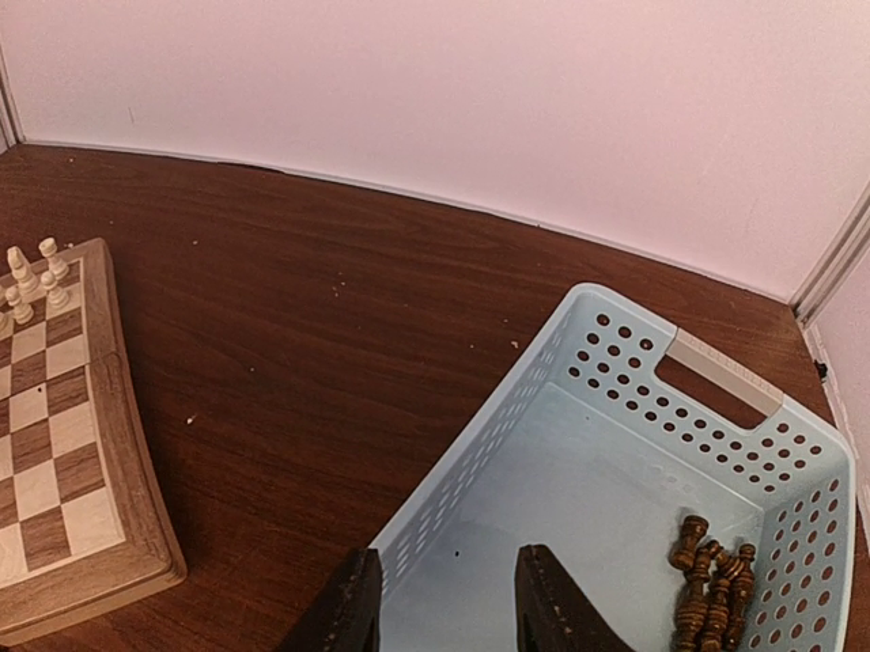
**Question:** gripper-frame offset to the board seen at (89, 546) (centimetres)? Digits only. Use signs: + is right and down and forward.
**Answer:** -17.5, +7.9, +4.1

**Question:** The basket seen at (581, 462) closer than 8 cm to the fingertips?
**Answer:** no

